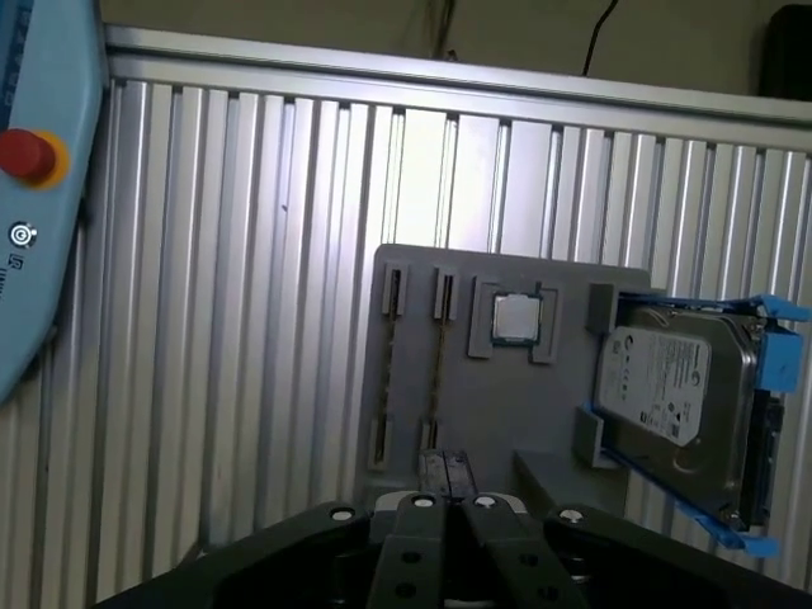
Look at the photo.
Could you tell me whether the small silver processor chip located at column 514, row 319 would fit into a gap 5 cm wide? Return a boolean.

True

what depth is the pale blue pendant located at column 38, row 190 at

32 cm, roughly.

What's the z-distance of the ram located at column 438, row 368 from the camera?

Close to 36 cm.

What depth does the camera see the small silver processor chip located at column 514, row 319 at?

That's 36 cm.

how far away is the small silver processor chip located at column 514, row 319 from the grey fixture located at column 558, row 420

About 9 cm, straight-line.

